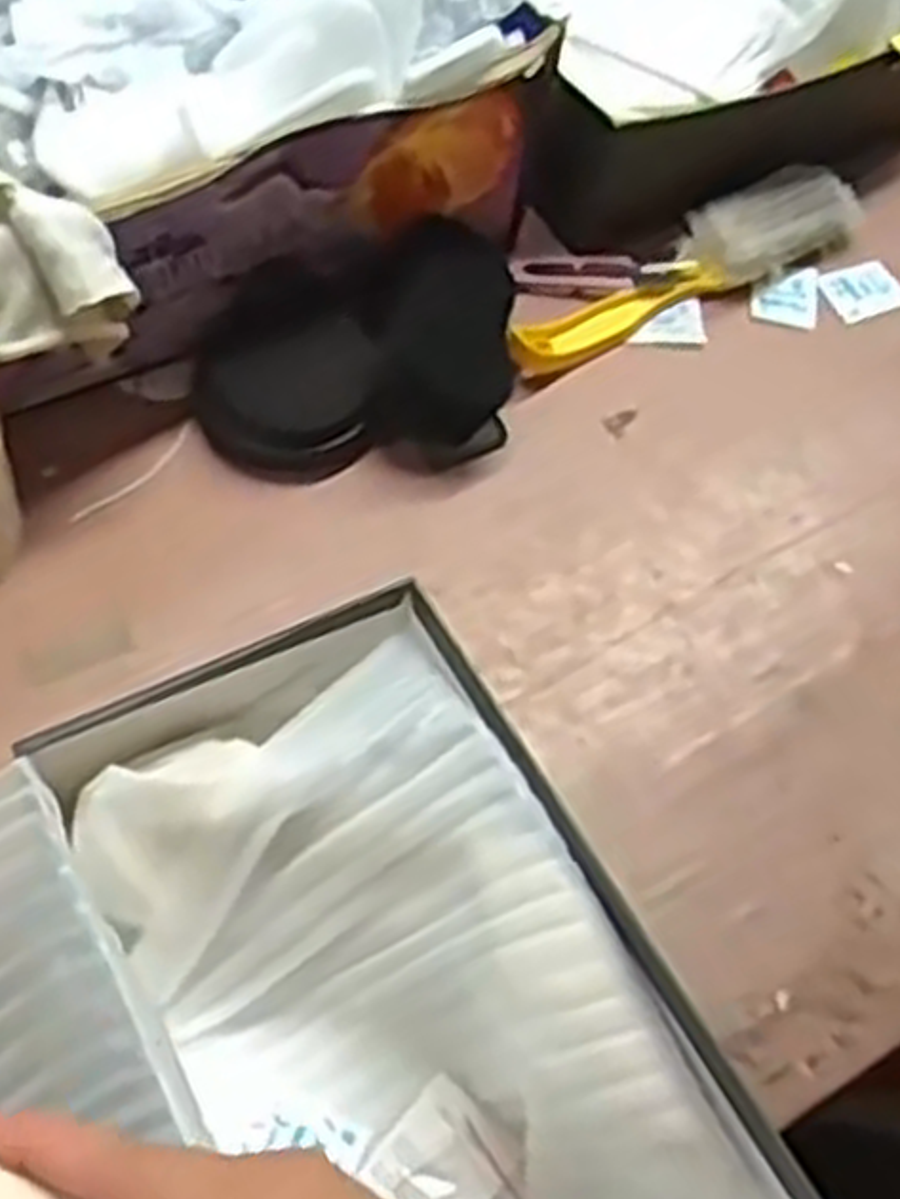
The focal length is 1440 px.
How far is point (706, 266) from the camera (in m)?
0.78
